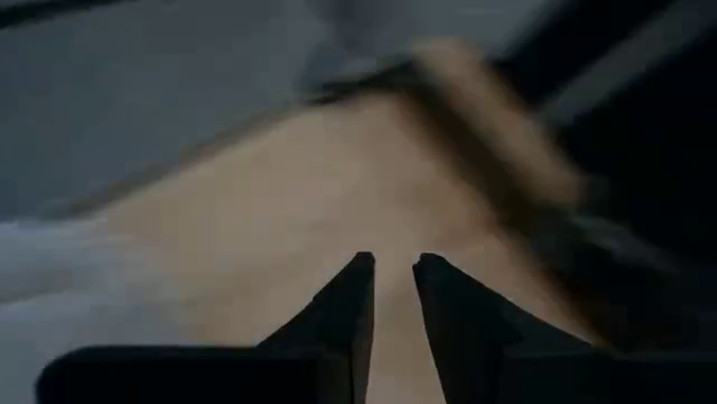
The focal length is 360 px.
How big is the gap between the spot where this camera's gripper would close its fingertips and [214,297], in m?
0.22

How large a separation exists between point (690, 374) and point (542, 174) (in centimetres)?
58.0

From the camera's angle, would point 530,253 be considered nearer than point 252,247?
No

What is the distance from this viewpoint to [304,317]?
67 millimetres

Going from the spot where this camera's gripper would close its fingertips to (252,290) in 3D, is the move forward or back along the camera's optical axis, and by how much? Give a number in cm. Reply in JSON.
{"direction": "forward", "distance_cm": 18.3}

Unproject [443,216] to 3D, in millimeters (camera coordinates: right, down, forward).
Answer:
(102, 13, 454)

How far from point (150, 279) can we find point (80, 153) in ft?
3.26

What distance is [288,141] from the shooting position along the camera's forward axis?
36.6 centimetres

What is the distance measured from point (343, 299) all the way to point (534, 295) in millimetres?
460

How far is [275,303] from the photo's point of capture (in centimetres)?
29.5

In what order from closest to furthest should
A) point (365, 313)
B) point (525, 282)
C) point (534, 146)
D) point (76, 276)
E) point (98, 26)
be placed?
1. point (365, 313)
2. point (76, 276)
3. point (525, 282)
4. point (534, 146)
5. point (98, 26)

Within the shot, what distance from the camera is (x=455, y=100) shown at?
21.80 inches

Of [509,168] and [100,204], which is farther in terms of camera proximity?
[509,168]

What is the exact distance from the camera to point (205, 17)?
54.27 inches

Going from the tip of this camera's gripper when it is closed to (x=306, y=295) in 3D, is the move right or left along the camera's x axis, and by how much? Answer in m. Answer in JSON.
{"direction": "left", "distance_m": 0.057}

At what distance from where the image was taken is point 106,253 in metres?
0.27

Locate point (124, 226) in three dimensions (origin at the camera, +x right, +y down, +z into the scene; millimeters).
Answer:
(-182, 16, 276)

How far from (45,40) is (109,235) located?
49.41 inches

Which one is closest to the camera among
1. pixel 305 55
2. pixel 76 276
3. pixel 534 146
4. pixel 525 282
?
pixel 76 276

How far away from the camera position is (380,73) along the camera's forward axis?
510 mm

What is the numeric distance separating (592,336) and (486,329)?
0.52 meters

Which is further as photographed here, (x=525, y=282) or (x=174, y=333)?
(x=525, y=282)

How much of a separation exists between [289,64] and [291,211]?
4.062 ft

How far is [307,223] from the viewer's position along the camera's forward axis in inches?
13.18

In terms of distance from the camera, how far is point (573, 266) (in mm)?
483

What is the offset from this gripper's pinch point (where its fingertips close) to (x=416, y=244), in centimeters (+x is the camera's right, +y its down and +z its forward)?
(5.3, 2.5, 30.9)

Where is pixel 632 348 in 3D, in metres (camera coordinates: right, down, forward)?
(0.348, 0.183, 0.460)
